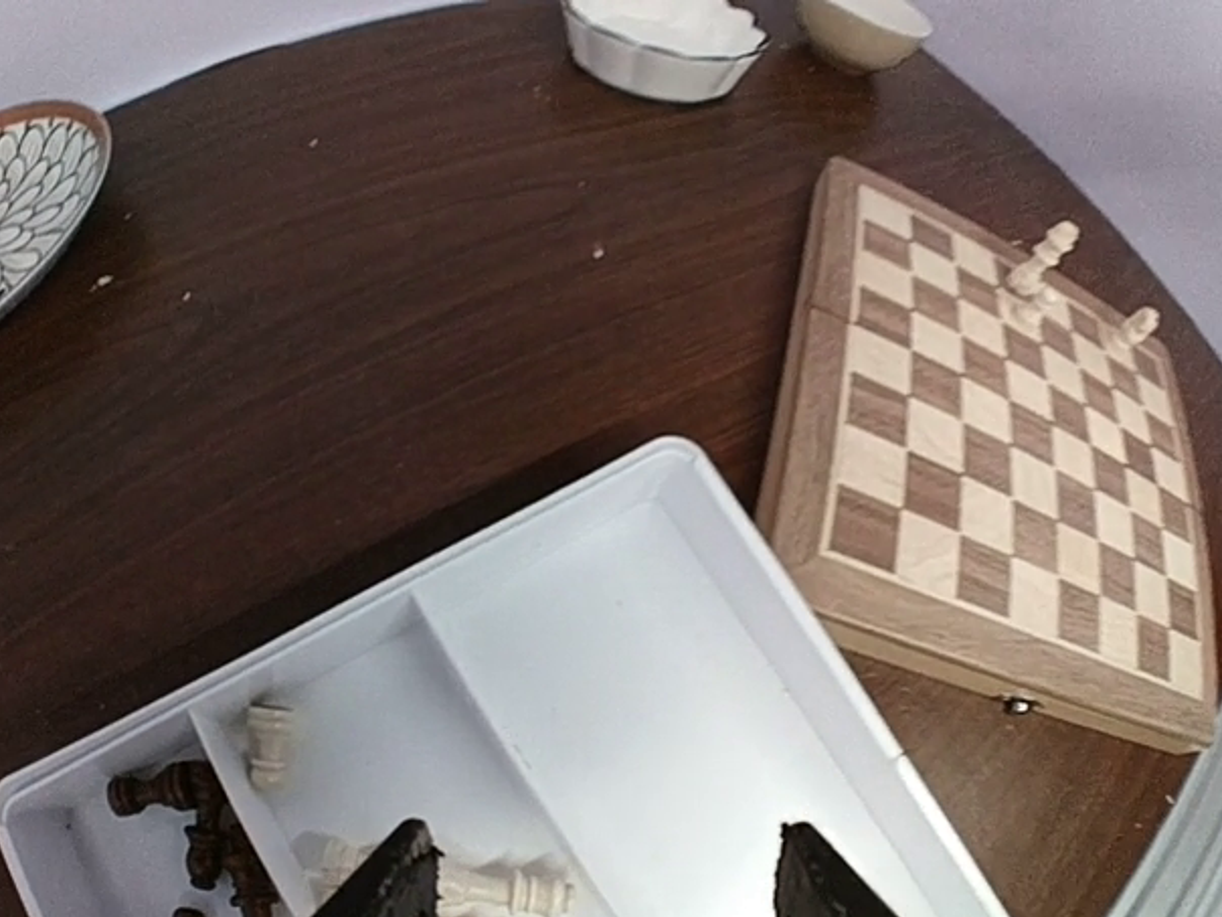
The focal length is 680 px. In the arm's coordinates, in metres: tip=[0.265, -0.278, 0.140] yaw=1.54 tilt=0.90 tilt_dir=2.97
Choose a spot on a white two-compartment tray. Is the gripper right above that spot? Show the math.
White two-compartment tray: pixel (603, 693)
Spot straight below the gripper: (540, 836)
Offset right in the image ≈ 0.020 m
Offset up in the image ≈ 0.050 m
Image right, in the arm's axes = (cos(yaw), sin(yaw)) = (cos(1.54), sin(1.54)) = (0.031, 1.000)
Image up, in the arm's axes = (-sin(yaw), cos(yaw)) = (-1.000, 0.031)
Move = offset right * image right + offset up * image up = 0.020 * (0.031, 1.000) + 0.050 * (-1.000, 0.031) = (-0.049, 0.022) m
New position = tip + move = (0.265, -0.278) + (-0.049, 0.022) = (0.216, -0.256) m
Distance to move = sqrt((-0.049)^2 + 0.022^2) = 0.054 m
Lined up (within 0.02 m)? 0.054 >= 0.02, so no
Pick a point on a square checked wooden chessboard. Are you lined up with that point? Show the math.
Square checked wooden chessboard: pixel (980, 507)
Spot straight below the gripper: (540, 836)
Offset right in the image ≈ 0.184 m
Offset up in the image ≈ 0.126 m
Image right, in the arm's axes = (cos(yaw), sin(yaw)) = (cos(1.54), sin(1.54)) = (0.031, 1.000)
Image up, in the arm's axes = (-sin(yaw), cos(yaw)) = (-1.000, 0.031)
Move = offset right * image right + offset up * image up = 0.184 * (0.031, 1.000) + 0.126 * (-1.000, 0.031) = (-0.120, 0.188) m
New position = tip + move = (0.265, -0.278) + (-0.120, 0.188) = (0.145, -0.090) m
Distance to move = sqrt((-0.120)^2 + 0.188^2) = 0.223 m
Lined up (within 0.02 m)? 0.223 >= 0.02, so no
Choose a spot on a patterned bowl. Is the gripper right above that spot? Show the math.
Patterned bowl: pixel (37, 217)
Spot straight below the gripper: (540, 836)
Offset right in the image ≈ -0.299 m
Offset up in the image ≈ 0.262 m
Image right, in the arm's axes = (cos(yaw), sin(yaw)) = (cos(1.54), sin(1.54)) = (0.031, 1.000)
Image up, in the arm's axes = (-sin(yaw), cos(yaw)) = (-1.000, 0.031)
Move = offset right * image right + offset up * image up = -0.299 * (0.031, 1.000) + 0.262 * (-1.000, 0.031) = (-0.271, -0.291) m
New position = tip + move = (0.265, -0.278) + (-0.271, -0.291) = (-0.006, -0.569) m
Distance to move = sqrt((-0.271)^2 + (-0.291)^2) = 0.398 m
Lined up (within 0.02 m)? 0.398 >= 0.02, so no
